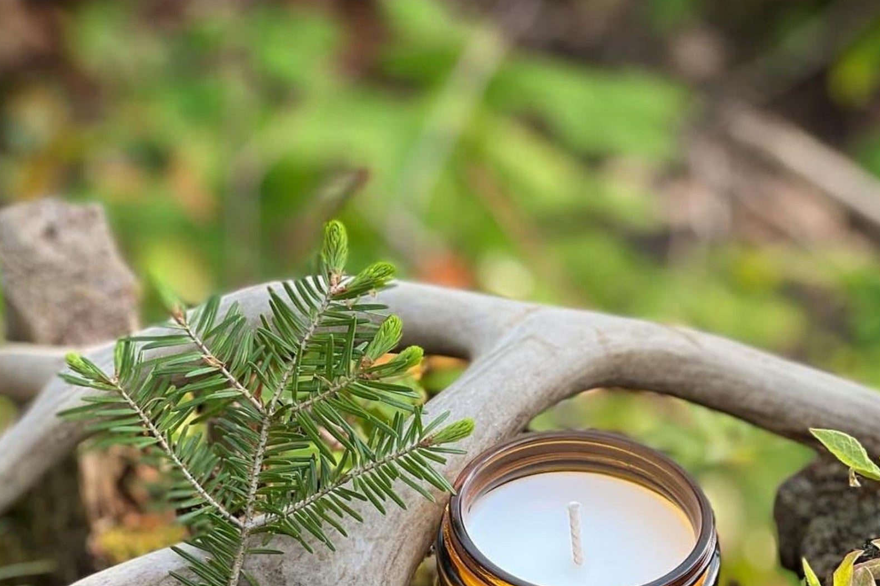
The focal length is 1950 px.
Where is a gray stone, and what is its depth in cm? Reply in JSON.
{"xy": [63, 275], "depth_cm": 71.1}
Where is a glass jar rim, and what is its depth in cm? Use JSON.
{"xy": [565, 459], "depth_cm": 55.7}
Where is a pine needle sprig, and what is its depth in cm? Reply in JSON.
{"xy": [273, 425], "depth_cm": 51.1}
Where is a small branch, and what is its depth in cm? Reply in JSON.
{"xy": [231, 583], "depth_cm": 52.0}
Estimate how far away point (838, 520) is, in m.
0.628
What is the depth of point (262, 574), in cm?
53.7
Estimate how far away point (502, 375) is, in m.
0.572
